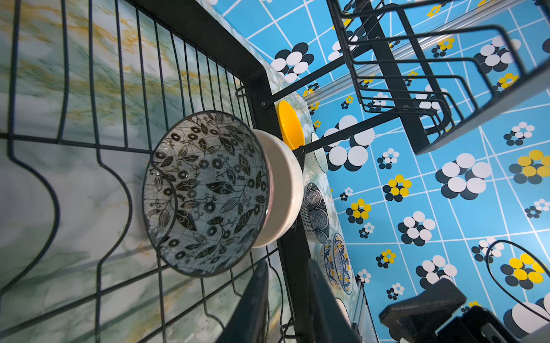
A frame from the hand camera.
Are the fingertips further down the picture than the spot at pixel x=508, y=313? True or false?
False.
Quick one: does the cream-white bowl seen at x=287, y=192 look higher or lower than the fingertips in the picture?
Higher.
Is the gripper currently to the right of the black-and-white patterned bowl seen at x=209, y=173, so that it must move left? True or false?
True.
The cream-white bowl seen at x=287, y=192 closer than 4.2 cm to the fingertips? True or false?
False.
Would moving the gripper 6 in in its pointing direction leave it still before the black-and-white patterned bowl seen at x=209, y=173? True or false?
False.
